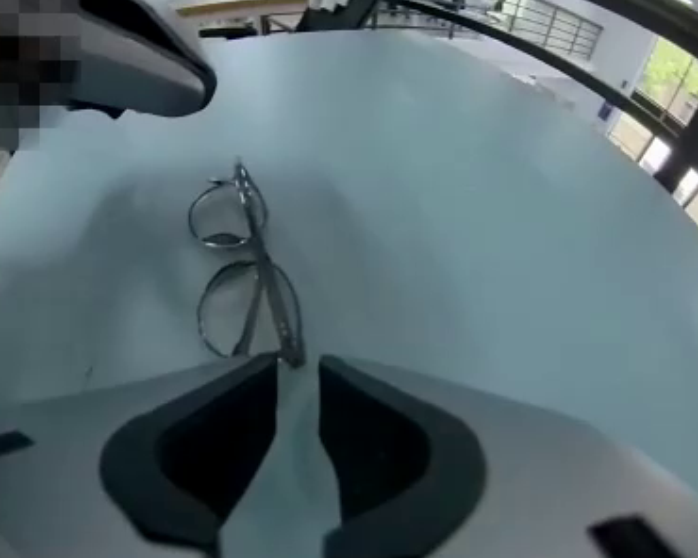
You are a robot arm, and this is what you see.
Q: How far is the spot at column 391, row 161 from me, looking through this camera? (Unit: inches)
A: around 9.5 inches
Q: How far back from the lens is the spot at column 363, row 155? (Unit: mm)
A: around 239 millimetres
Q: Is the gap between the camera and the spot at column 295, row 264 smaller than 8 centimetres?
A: no
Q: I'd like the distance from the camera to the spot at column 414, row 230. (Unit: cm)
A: around 20.0 centimetres
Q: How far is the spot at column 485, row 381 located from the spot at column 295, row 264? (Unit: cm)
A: around 12.7 centimetres
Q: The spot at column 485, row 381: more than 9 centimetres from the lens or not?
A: yes
